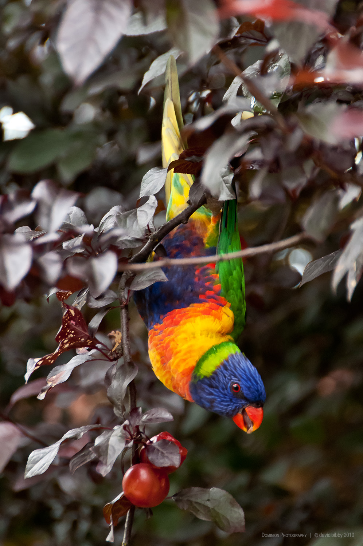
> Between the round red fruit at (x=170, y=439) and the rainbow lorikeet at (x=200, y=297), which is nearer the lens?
the round red fruit
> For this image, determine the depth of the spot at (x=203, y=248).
59.2 cm
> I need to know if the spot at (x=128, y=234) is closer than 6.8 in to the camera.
no
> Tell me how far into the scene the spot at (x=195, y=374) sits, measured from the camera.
56.5 cm
